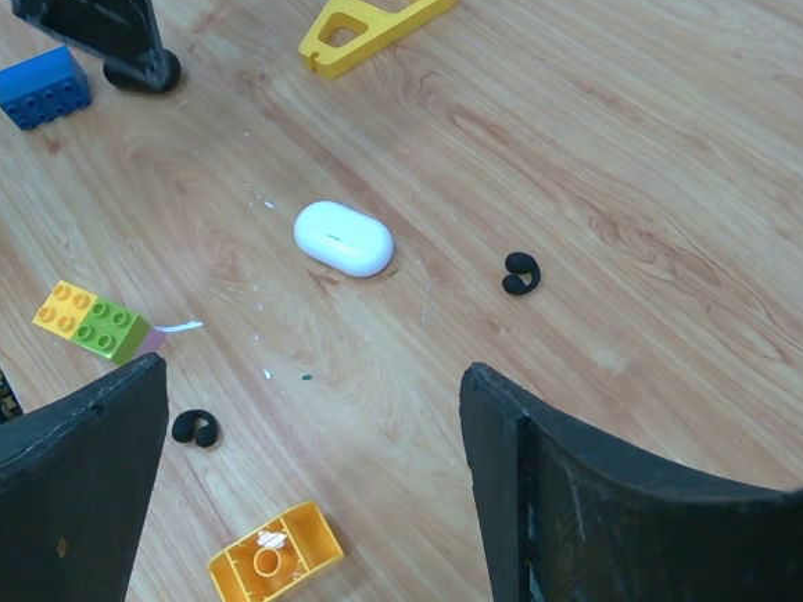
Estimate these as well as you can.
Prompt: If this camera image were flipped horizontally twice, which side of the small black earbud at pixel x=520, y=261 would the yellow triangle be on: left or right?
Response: left

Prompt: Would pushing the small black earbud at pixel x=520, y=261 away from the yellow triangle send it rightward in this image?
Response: yes

